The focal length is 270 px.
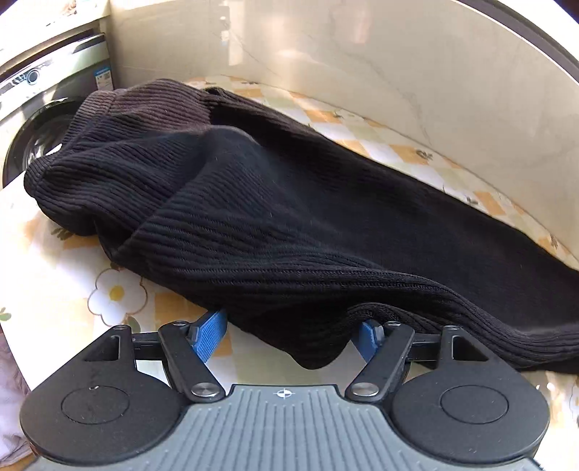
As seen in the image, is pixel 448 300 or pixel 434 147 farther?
pixel 434 147

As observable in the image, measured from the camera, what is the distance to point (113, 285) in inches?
6.73

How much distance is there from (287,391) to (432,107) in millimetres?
533

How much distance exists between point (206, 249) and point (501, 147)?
1.642 feet

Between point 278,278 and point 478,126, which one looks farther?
point 478,126

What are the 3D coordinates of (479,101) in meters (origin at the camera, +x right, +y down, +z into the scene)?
(0.325, -0.245, 0.331)

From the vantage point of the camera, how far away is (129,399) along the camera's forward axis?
0.160 ft

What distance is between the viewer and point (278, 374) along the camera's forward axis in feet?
0.506

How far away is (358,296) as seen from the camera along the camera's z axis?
122 mm

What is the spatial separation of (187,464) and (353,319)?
9.8 centimetres

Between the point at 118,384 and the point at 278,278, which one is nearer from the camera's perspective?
the point at 118,384

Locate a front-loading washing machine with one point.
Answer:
(44, 120)

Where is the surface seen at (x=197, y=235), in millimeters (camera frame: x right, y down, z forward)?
(-49, -5, 136)

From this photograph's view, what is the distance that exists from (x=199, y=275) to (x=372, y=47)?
511mm

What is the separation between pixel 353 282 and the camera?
12.1 centimetres

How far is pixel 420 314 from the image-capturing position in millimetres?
122

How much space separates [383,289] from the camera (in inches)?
4.73

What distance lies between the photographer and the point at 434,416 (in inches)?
1.77
